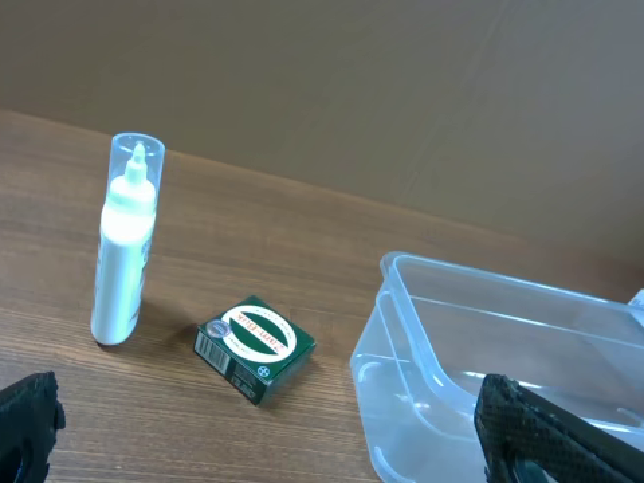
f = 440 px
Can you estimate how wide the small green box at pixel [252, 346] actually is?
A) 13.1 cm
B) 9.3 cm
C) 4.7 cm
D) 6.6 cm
D) 6.6 cm
